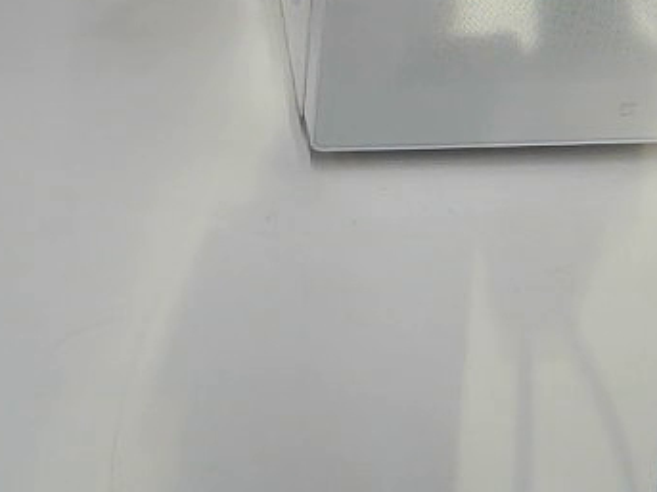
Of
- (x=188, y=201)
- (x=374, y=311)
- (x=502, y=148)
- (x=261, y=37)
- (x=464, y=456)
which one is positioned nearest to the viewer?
(x=464, y=456)

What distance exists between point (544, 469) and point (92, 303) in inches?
9.14

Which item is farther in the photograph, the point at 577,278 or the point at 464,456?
the point at 577,278

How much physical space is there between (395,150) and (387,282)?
108 mm

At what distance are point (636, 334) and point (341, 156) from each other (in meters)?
0.194

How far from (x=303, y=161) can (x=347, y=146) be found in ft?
0.097

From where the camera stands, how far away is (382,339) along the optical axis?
1.550ft

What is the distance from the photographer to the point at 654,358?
1.560 ft

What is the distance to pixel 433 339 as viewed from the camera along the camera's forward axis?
0.475m

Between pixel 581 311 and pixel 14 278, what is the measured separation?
0.293 meters

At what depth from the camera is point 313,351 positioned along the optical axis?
1.521ft

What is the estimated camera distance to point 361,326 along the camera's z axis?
1.566ft

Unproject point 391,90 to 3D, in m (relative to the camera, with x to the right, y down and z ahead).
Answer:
(0.035, -0.086, 0.526)

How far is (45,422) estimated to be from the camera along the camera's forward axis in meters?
0.424

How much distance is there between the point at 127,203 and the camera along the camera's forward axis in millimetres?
527

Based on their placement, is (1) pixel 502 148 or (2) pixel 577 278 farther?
(1) pixel 502 148

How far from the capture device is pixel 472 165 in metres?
0.569

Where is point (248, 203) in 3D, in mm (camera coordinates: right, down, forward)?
(-46, -24, 534)

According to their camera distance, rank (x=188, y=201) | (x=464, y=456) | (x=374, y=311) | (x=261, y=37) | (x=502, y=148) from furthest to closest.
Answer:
(x=261, y=37) → (x=502, y=148) → (x=188, y=201) → (x=374, y=311) → (x=464, y=456)

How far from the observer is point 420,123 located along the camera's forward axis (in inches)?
21.51

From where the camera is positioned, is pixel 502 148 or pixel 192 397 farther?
pixel 502 148

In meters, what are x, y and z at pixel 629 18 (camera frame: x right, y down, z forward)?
(0.157, -0.120, 0.510)

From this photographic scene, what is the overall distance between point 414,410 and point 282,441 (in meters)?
0.064
